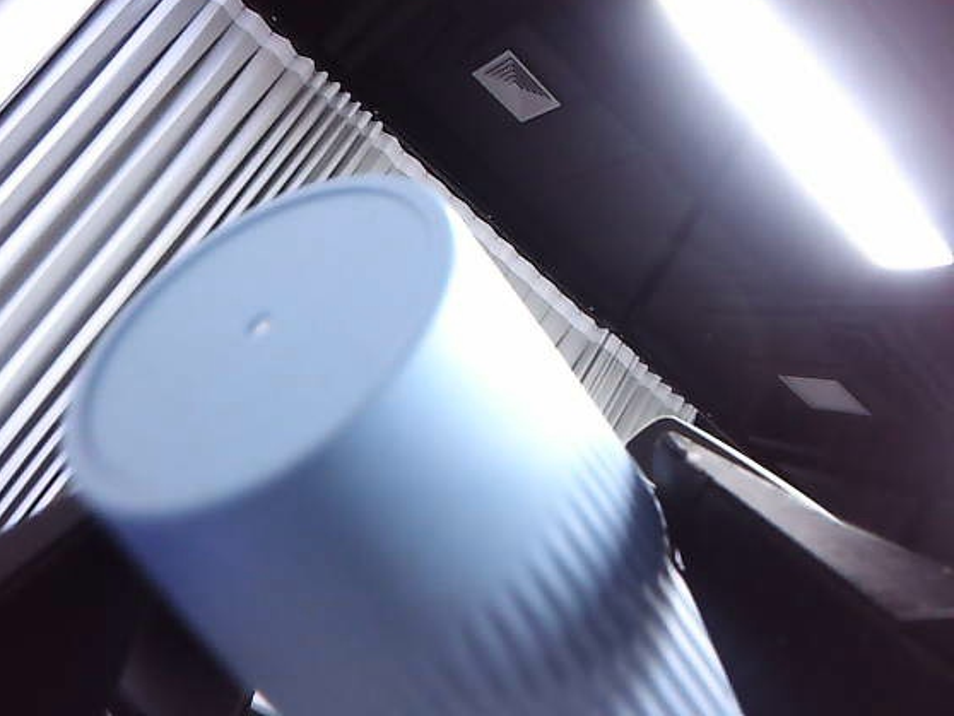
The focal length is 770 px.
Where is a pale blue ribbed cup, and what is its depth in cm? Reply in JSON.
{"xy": [306, 410], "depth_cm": 8.8}
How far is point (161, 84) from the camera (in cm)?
286.2
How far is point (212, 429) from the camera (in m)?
0.092
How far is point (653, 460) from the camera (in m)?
0.122
